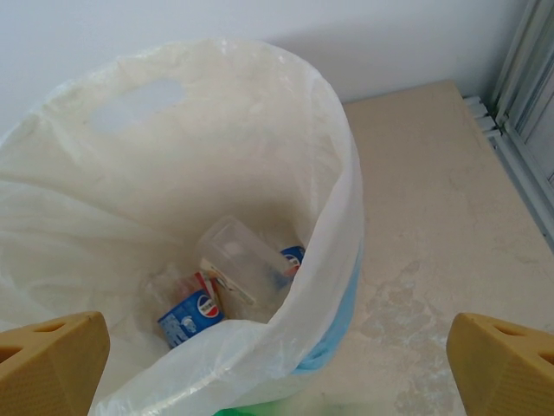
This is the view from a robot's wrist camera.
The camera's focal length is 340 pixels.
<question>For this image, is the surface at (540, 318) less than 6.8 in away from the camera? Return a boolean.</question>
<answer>false</answer>
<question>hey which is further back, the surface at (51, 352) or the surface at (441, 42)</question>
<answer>the surface at (441, 42)</answer>
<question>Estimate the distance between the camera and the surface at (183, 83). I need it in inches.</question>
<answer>approximately 11.7 in</answer>
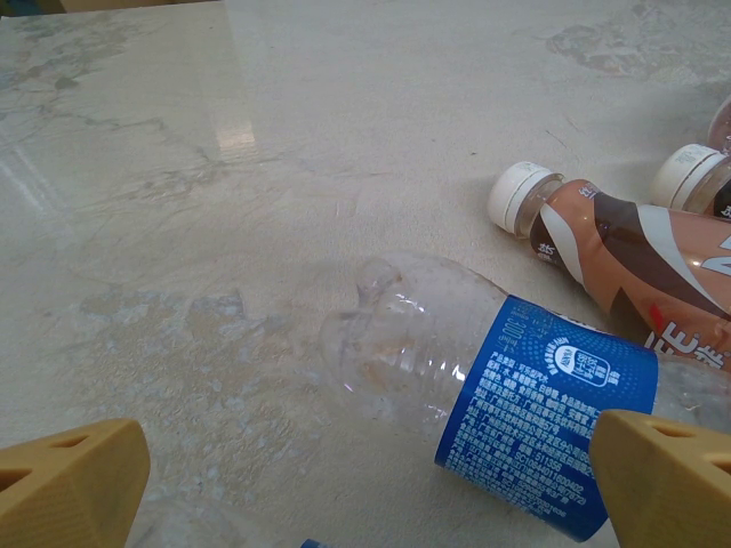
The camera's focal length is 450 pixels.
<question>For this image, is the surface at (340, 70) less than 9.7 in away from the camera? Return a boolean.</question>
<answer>false</answer>
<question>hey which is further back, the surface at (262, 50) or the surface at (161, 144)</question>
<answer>the surface at (262, 50)</answer>
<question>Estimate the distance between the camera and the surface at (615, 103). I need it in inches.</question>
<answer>approximately 11.2 in</answer>
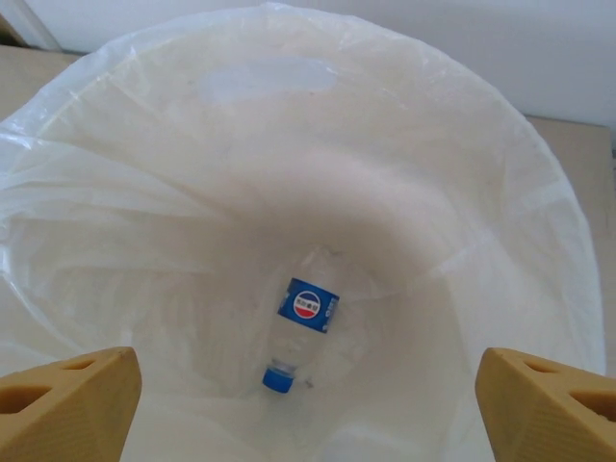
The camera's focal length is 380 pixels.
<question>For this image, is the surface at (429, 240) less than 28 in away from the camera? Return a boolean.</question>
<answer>true</answer>
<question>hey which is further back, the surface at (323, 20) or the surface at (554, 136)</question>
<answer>the surface at (554, 136)</answer>
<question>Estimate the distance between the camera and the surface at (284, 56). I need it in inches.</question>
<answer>approximately 8.8 in</answer>
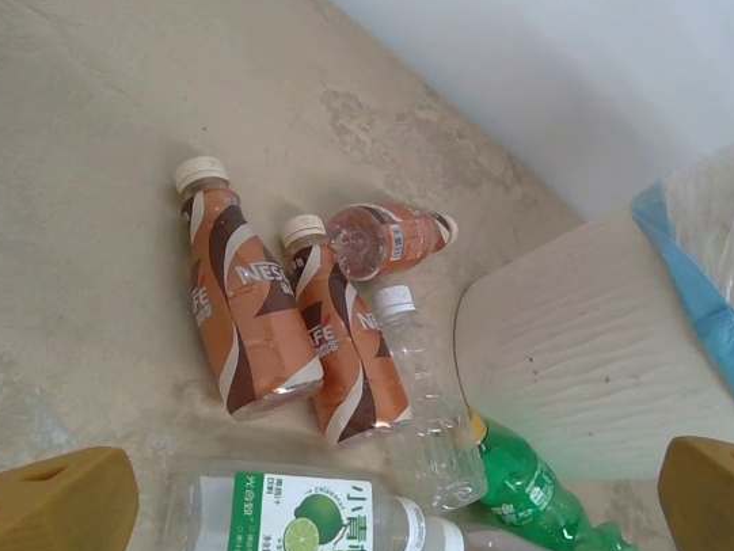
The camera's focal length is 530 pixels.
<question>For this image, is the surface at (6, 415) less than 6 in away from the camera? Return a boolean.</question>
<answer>false</answer>
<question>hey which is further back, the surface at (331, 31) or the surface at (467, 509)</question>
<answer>the surface at (331, 31)</answer>
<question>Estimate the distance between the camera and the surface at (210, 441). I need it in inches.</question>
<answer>approximately 12.2 in</answer>
